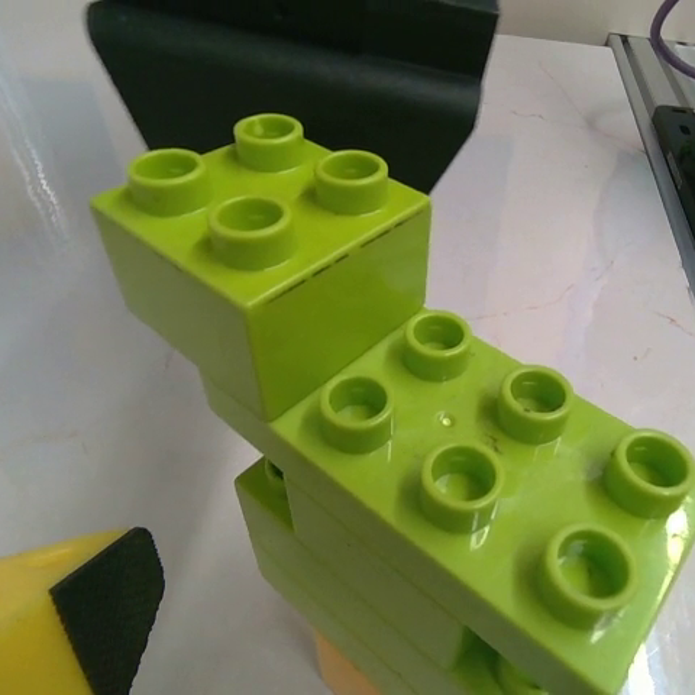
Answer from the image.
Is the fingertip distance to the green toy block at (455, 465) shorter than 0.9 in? no
